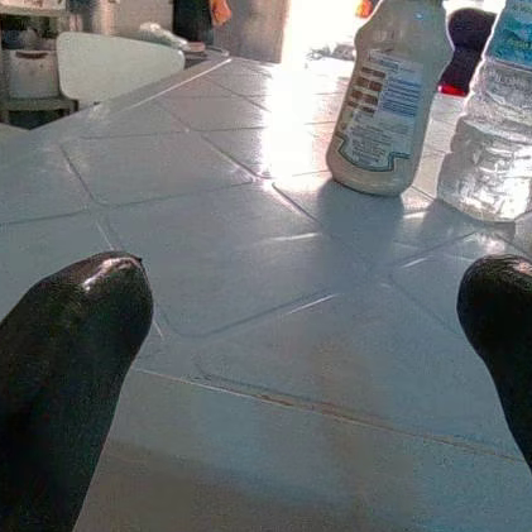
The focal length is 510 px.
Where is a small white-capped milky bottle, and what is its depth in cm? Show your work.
Location: (392, 76)
Endpoints: (356, 57), (439, 83)
Apparent size = sqrt((439 - 356)^2 + (83 - 57)^2) = 87 px
Physical size: about 5.1 cm
Distance = focal length * physical size / apparent size = 510 * 5.1 / 87 = 29.9 cm
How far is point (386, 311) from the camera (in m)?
0.211
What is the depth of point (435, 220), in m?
0.309
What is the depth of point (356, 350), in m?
0.184
